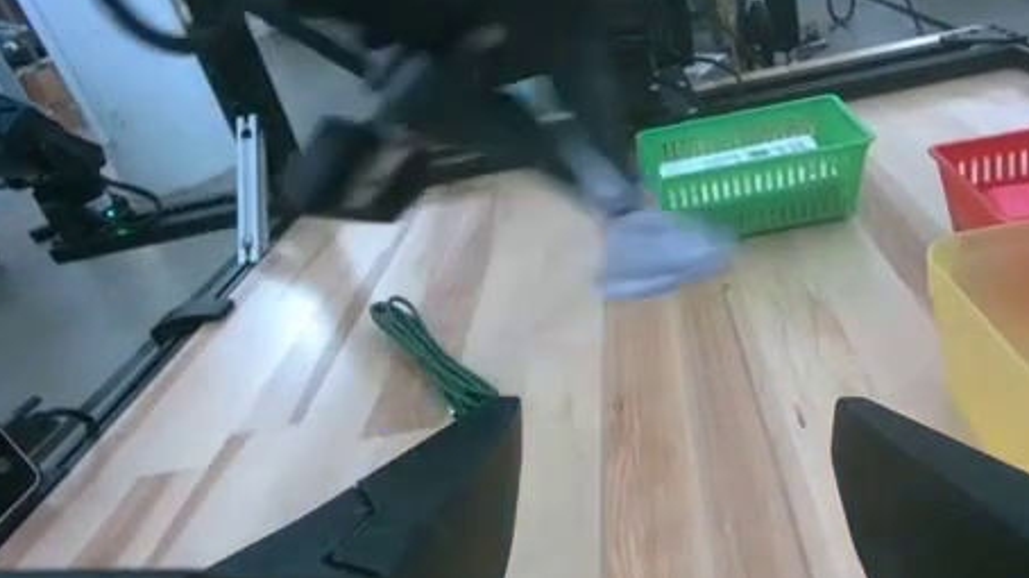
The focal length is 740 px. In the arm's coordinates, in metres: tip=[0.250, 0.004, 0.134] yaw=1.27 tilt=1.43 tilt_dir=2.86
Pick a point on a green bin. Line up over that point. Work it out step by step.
Green bin: pixel (755, 168)
Spot straight below the gripper: below the image
Gap right in the image ≈ 0.067 m
Gap up in the image ≈ 0.367 m
Image right, in the arm's axes = (cos(yaw), sin(yaw)) = (cos(1.27), sin(1.27)) = (0.296, 0.955)
Image up, in the arm's axes = (-sin(yaw), cos(yaw)) = (-0.955, 0.296)
Move = gap right · image right + gap up · image up = 0.067 · (0.296, 0.955) + 0.367 · (-0.955, 0.296) = (-0.331, 0.173) m
Target = tip + move = (0.250, 0.004) + (-0.331, 0.173) = (-0.081, 0.177) m
Length of the move = √((-0.331)² + 0.173²) = 0.373 m
Lined up to begin with (within 0.02 m)? 0.373 ≥ 0.02, so no
